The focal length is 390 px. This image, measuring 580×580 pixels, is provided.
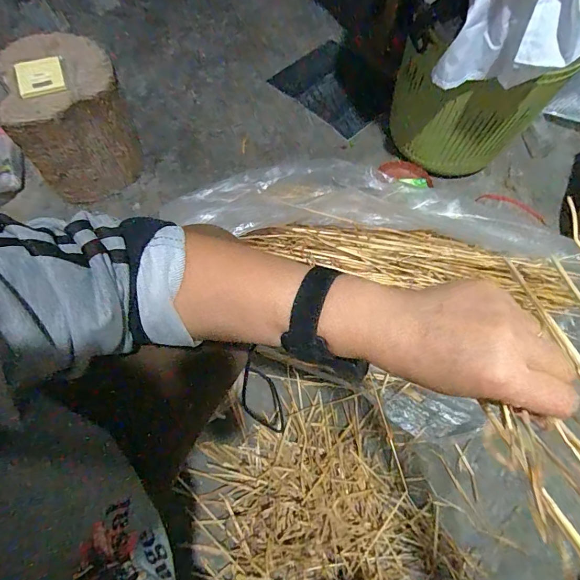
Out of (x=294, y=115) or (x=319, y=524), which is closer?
(x=319, y=524)

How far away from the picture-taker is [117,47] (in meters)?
1.18

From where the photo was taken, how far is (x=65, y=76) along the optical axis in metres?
0.69

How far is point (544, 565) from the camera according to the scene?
67.9 centimetres

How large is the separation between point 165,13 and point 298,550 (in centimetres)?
135.5

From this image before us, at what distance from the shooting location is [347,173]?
0.83m

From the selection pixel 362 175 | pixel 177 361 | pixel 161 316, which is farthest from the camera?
pixel 362 175

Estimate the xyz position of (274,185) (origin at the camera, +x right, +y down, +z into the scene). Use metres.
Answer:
(-0.031, -0.210, 0.793)

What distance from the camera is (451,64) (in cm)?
66.7

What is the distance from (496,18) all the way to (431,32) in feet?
0.65

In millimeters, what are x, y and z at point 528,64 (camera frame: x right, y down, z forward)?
(359, -338, 597)

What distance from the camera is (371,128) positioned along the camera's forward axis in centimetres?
109.3

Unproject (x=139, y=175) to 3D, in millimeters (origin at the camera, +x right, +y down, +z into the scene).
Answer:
(-355, -269, 924)

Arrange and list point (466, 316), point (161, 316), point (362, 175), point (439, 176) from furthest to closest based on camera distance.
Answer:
point (439, 176), point (362, 175), point (161, 316), point (466, 316)

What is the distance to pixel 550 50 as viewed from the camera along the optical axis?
580mm

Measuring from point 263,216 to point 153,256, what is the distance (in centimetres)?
51.0

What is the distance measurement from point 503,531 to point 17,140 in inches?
43.47

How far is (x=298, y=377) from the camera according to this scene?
771 millimetres

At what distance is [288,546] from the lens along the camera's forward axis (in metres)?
0.63

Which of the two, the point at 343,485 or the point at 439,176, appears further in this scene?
the point at 439,176

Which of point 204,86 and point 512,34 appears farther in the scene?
point 204,86

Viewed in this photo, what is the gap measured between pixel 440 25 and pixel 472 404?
0.74 meters

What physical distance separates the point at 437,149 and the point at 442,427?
611 mm
